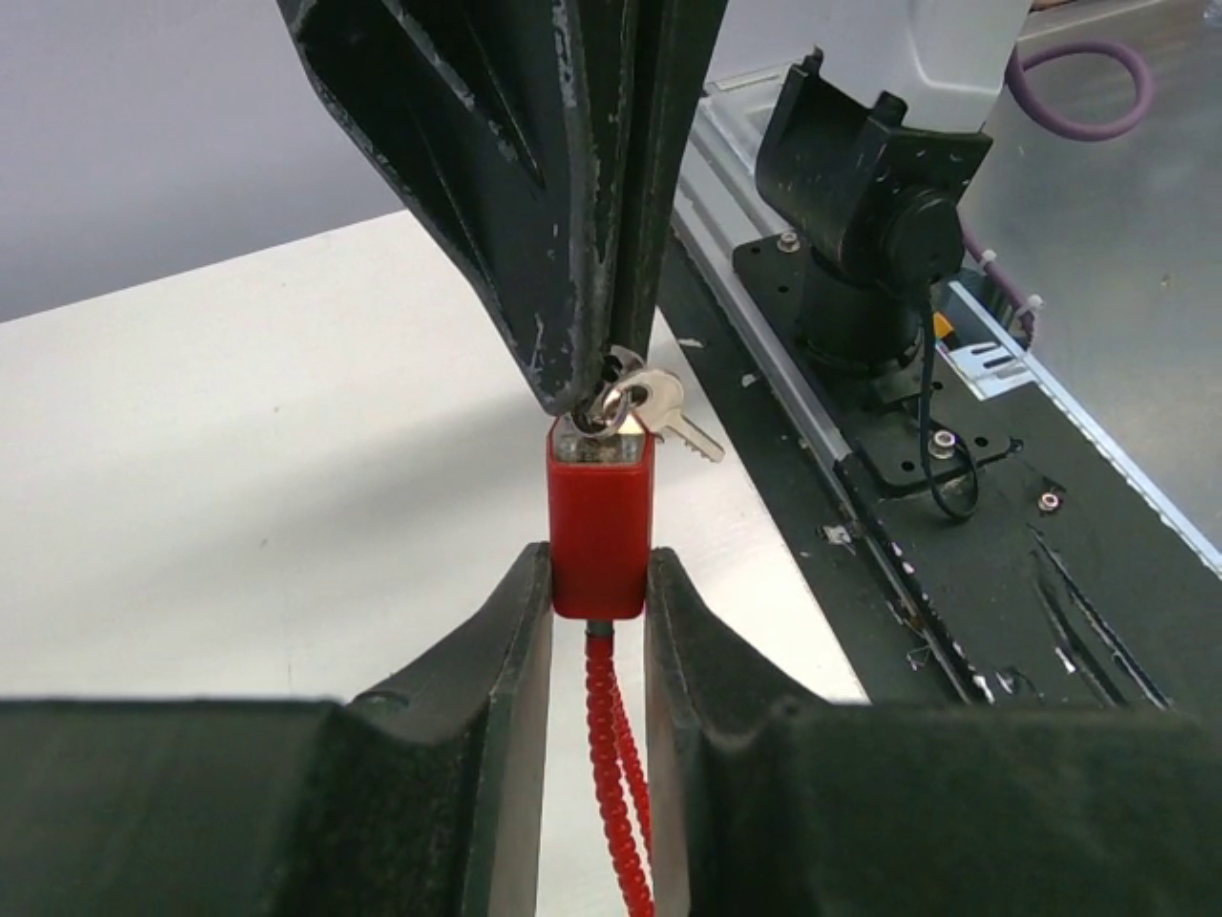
Can you estimate how long the red lock is?
Answer: 32 millimeters
More than 41 millimeters wide: is that true of the red lock? Return a boolean.
Answer: False
If I'm looking through this camera, how far away is the key near (652, 390)?
Answer: 128 millimeters
Please tell me the depth of the red lock as seen from the camera.
Answer: 121 millimeters
